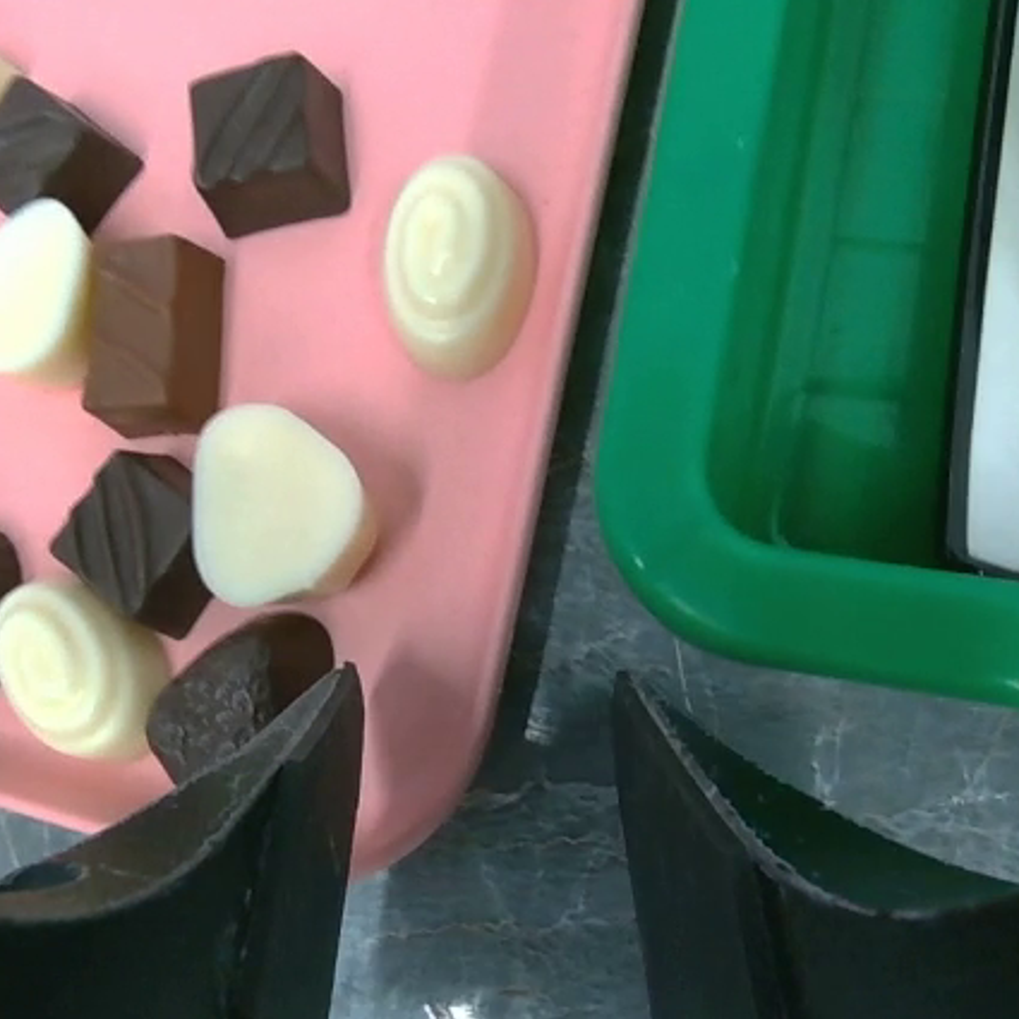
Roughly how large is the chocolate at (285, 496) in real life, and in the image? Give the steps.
True size ≈ 3.2 cm
Endpoints: (285, 408), (285, 603)
Size in pixels = 603 - 408 = 195 px
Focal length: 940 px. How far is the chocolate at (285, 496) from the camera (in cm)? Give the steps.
Distance from the camera = focal length × true size / size in pixels = 940 × 3.2 / 195 = 15.4 cm
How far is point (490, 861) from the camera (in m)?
0.156
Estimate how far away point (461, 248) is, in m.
0.156
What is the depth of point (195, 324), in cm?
17.2
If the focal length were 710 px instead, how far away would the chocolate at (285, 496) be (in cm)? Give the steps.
Distance from the camera = focal length × true size / size in pixels = 710 × 3.2 / 195 = 11.7 cm
